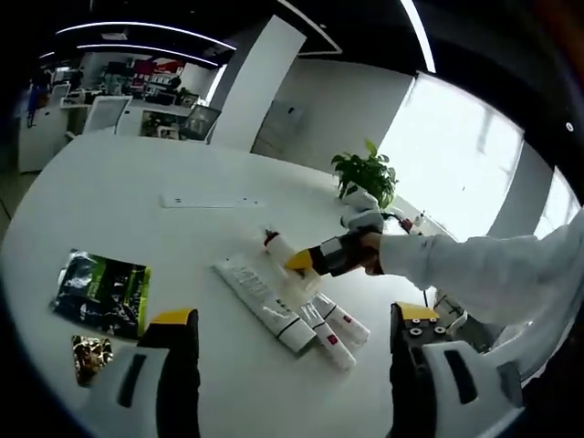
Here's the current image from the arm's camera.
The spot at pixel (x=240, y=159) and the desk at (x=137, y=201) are 63cm apart.
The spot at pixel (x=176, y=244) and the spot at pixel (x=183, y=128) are 207cm apart.
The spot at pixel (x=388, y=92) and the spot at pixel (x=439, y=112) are 80cm apart.
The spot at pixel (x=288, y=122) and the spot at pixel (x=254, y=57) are 140cm apart.
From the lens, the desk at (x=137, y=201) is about 31cm away.
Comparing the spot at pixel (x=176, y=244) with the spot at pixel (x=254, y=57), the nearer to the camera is the spot at pixel (x=176, y=244).
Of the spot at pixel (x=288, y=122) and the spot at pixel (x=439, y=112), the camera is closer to the spot at pixel (x=439, y=112).
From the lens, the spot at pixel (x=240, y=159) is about 88cm away.
